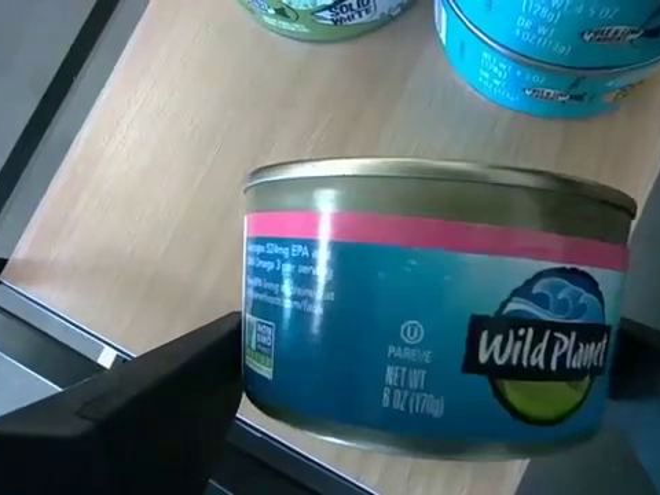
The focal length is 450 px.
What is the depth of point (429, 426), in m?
0.07
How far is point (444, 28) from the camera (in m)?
0.14
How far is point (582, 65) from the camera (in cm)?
11.5
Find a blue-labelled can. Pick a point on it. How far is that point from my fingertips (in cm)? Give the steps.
Where the fingertips would meet: at (423, 329), depth ≈ 11.0 cm
Blue-labelled can: at (545, 90), depth ≈ 13.1 cm
Forward = object depth - fingertip depth = 13.1 - 11.0 = 2.1 cm
Right of the fingertips ≈ 3.8 cm
Down from the fingertips ≈ -6.7 cm
Straight-line distance = sqrt(forward^2 + right^2 + down^2) = sqrt(2.1^2 + 3.8^2 + (-6.7)^2) = 8.0 cm
